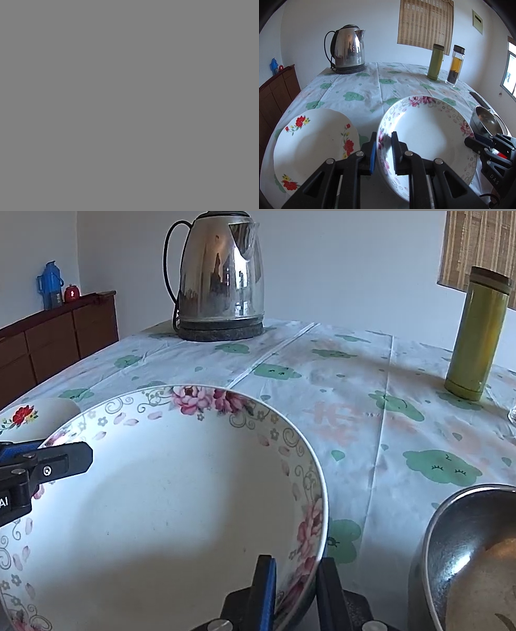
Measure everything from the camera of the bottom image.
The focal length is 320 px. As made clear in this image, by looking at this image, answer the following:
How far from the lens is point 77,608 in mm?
120

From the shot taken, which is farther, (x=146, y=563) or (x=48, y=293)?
(x=48, y=293)

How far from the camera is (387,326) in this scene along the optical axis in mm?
1584

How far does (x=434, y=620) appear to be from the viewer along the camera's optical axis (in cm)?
7.3

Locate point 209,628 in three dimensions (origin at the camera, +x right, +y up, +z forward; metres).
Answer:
(-0.014, -0.052, 0.069)

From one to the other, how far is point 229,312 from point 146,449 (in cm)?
39.6

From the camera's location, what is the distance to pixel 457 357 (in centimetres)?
37.4

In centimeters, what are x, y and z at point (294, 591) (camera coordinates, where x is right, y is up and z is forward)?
(1.3, -6.2, 10.5)

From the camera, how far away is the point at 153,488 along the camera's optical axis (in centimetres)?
18.1

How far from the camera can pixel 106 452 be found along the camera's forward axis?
0.188 metres

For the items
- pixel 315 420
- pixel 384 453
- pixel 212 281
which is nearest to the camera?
pixel 384 453

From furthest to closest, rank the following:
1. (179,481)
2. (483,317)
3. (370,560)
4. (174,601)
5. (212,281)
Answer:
(212,281) → (483,317) → (179,481) → (370,560) → (174,601)

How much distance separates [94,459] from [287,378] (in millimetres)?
254

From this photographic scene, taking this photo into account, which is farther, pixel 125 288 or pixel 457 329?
pixel 125 288

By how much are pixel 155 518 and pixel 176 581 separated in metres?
0.040

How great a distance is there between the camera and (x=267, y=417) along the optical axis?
0.178 m

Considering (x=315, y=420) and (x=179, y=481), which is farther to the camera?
(x=315, y=420)

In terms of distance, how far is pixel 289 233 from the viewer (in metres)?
1.544

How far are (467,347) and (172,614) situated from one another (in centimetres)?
43.7

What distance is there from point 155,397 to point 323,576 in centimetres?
15.1

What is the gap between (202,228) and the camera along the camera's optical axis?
486mm

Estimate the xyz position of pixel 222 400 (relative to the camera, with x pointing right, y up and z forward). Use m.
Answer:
(-0.022, 0.013, 0.194)

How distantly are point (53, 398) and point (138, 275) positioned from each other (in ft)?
6.889
